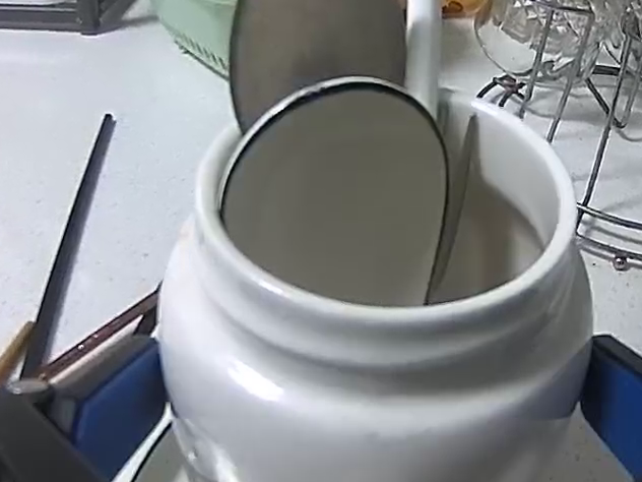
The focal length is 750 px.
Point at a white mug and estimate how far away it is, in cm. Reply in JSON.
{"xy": [326, 423], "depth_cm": 9.5}
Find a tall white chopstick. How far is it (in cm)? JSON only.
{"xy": [422, 52], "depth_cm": 12.8}
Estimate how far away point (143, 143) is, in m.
0.348
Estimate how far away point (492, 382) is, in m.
0.100
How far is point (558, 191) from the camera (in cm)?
11.5
